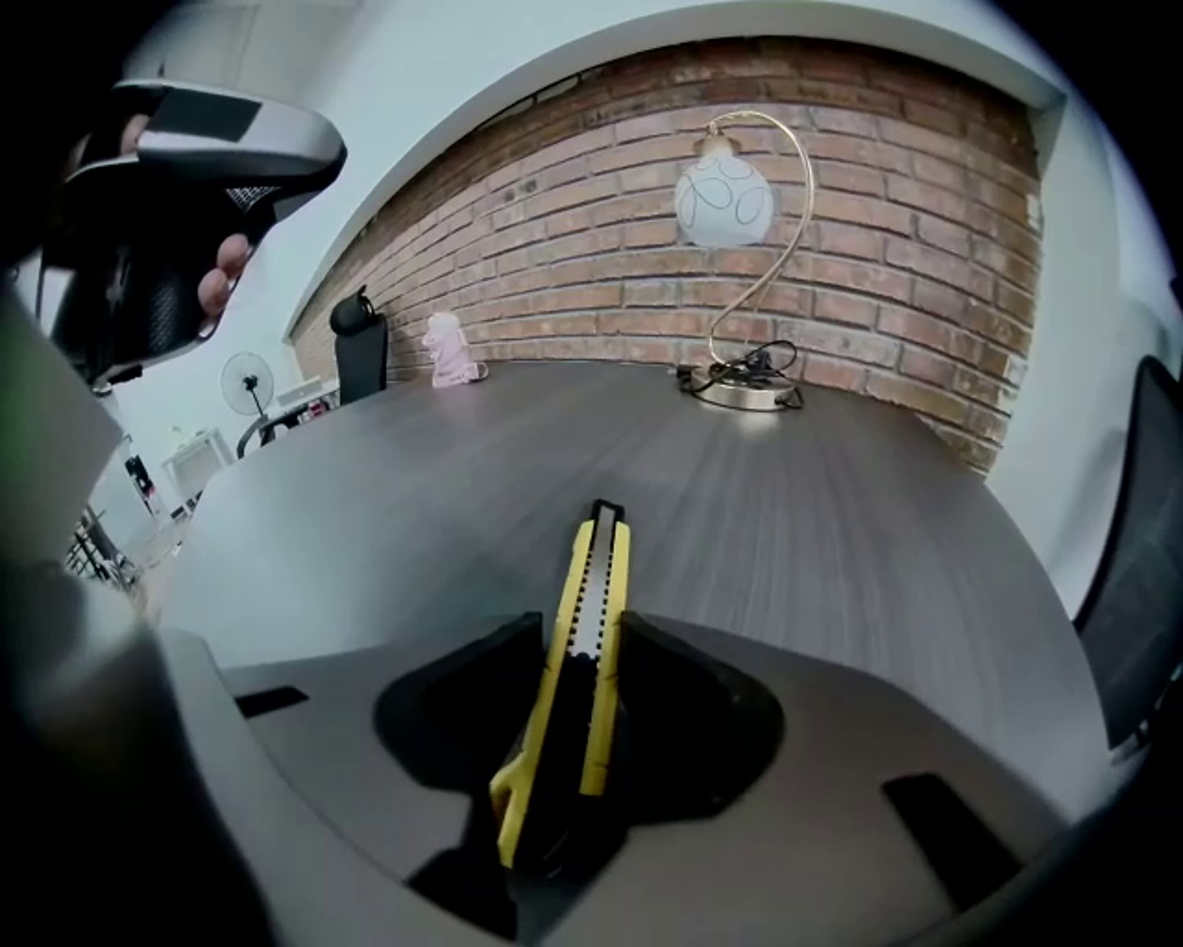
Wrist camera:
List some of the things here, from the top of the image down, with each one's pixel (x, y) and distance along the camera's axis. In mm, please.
- pink figurine: [444, 339]; 610 mm
- black office chair: [361, 348]; 923 mm
- black cable: [753, 368]; 349 mm

